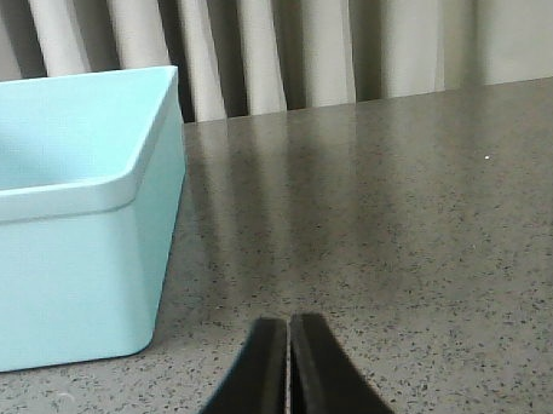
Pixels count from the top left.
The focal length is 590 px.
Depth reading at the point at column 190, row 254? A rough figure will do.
That's 17 in.
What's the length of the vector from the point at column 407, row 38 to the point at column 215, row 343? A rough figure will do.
Best guess: 21 in.
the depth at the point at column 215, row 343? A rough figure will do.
13 in, roughly.
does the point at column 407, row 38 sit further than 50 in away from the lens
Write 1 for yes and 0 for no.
0
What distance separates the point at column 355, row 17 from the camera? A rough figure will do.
It's 29 in away.
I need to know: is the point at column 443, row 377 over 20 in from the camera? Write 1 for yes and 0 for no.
0
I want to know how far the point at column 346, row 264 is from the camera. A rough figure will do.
15 in, roughly.
